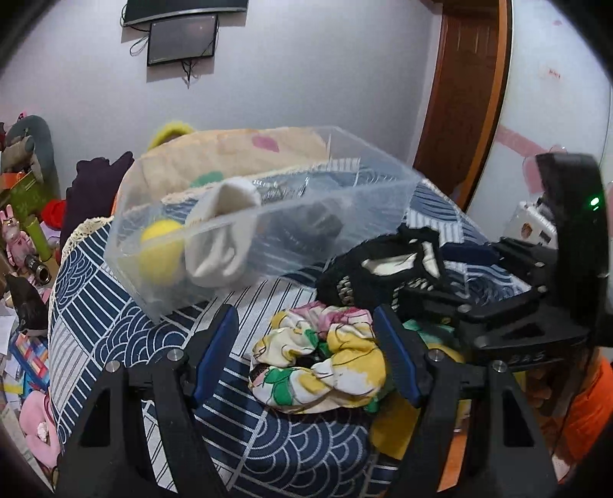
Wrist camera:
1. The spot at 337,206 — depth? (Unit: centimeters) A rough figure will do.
approx. 17 centimeters
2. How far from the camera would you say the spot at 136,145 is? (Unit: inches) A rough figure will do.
approx. 42 inches
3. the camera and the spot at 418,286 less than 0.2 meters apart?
yes
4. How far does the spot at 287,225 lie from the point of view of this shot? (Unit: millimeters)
approx. 159 millimeters
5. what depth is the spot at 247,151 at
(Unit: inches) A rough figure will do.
approx. 11 inches
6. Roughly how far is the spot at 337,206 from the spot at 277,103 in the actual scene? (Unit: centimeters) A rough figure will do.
approx. 152 centimeters
